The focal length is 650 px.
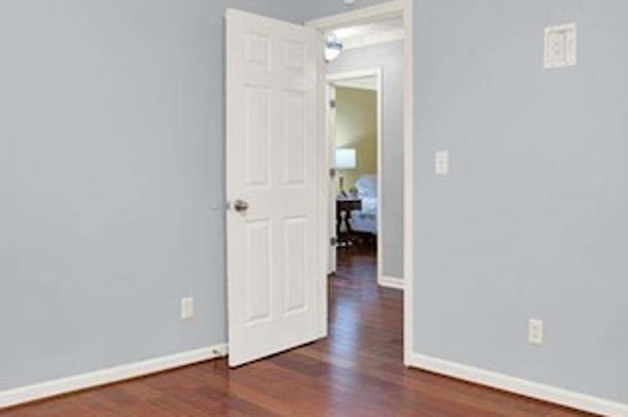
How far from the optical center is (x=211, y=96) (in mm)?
3859

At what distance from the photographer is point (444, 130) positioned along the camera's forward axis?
3.53m

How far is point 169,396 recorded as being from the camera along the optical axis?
333 centimetres

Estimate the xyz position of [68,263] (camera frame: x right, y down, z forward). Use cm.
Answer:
(-123, 27, 335)

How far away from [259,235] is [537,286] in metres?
1.62

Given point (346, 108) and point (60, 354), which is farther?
point (346, 108)

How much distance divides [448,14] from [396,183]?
282 cm

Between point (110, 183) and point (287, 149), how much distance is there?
1.10 meters

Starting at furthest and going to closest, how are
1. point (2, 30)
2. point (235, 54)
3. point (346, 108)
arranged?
1. point (346, 108)
2. point (235, 54)
3. point (2, 30)

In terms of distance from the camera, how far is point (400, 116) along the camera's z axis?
6186 millimetres

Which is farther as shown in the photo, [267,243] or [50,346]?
[267,243]

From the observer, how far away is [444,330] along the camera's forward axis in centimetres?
358

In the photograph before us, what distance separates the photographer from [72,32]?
330 centimetres

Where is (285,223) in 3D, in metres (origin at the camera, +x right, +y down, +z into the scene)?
(-0.17, 0.09, 4.04)

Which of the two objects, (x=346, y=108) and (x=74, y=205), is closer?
(x=74, y=205)

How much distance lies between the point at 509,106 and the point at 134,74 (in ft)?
6.56

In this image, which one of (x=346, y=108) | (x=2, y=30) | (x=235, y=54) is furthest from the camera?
(x=346, y=108)

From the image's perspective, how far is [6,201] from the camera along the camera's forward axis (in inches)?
123

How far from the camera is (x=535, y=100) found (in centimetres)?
312

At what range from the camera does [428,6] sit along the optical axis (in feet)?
11.7

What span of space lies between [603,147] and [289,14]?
226 cm

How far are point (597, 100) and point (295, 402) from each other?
6.62 feet

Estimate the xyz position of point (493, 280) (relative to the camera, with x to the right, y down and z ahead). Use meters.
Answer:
(0.93, 0.37, 3.33)
